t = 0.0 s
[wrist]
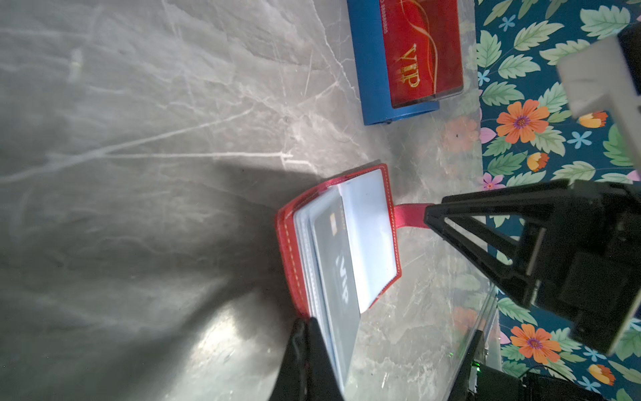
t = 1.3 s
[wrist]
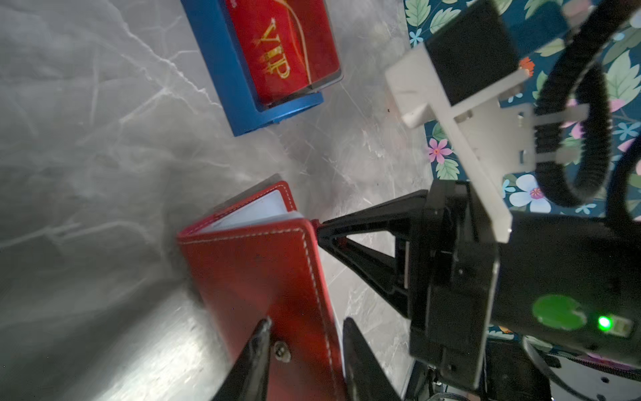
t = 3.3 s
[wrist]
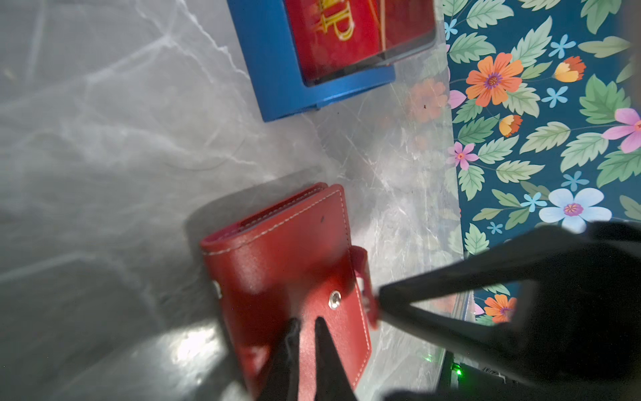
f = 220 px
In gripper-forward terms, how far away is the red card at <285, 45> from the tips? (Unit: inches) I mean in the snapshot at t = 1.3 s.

3.5 in

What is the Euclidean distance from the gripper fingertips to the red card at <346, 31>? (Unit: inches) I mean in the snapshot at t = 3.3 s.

4.5 in

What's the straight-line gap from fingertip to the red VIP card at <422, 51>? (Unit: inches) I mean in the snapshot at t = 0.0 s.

7.6 in

